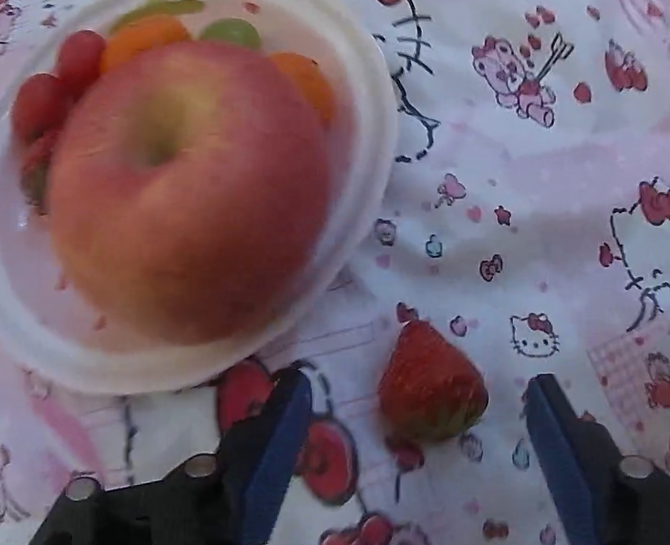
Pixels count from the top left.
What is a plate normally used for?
It is normally used for holding or serving food.
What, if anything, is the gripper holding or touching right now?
The gripper is not holding anything; its fingers are open on either side of a strawberry.
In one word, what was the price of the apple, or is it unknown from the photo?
Unknown
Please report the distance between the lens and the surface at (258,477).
Roughly 7.9 cm from the viewpoint.
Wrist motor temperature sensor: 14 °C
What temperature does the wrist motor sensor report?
14 °C
